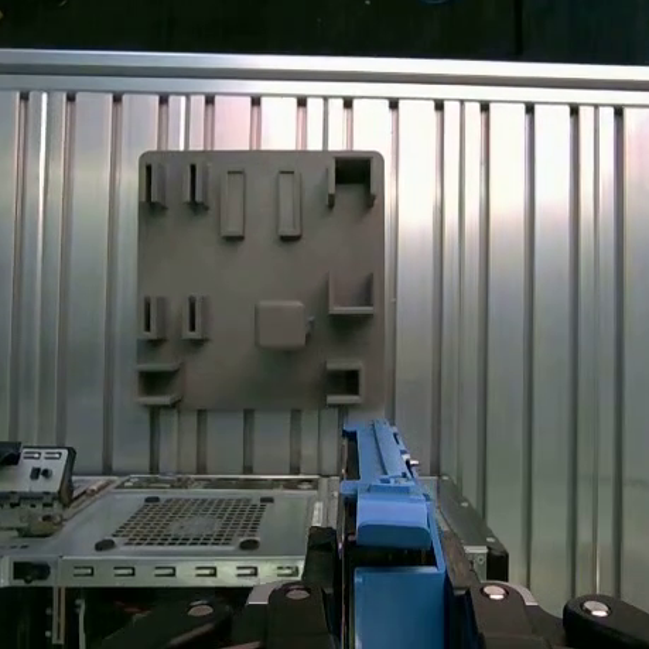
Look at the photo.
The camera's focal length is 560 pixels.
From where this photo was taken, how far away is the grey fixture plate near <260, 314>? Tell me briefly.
Close to 33.2 cm.
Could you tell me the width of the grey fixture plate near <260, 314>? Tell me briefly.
roughly 20.5 cm
